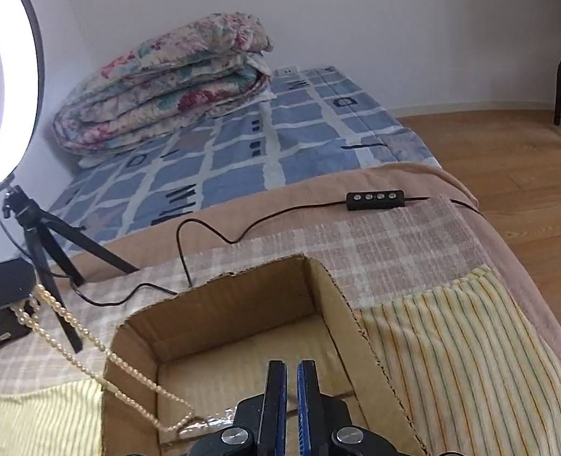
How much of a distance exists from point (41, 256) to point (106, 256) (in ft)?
0.301

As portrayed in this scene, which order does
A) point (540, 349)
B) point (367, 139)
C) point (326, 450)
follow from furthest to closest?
point (367, 139)
point (540, 349)
point (326, 450)

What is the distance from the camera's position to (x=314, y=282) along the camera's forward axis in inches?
9.82

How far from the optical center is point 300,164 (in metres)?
0.555

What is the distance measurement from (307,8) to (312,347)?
140.0 cm

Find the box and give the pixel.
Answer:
(325, 298)

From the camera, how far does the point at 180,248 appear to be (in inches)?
16.19

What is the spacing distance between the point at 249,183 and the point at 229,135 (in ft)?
1.005

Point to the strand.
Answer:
(103, 352)

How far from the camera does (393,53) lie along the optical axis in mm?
1305

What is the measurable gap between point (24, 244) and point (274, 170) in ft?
2.508

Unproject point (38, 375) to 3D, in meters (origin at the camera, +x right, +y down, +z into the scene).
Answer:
(-0.302, 0.164, 0.299)

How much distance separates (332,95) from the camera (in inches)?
35.30

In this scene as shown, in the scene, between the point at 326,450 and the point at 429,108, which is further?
the point at 429,108

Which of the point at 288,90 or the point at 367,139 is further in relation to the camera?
the point at 288,90

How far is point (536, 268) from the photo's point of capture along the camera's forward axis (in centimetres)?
61.6

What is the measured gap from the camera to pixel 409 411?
18.4 centimetres

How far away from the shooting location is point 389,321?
0.245 metres

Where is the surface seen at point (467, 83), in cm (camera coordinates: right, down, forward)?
(89.9, -75.8, 135.5)
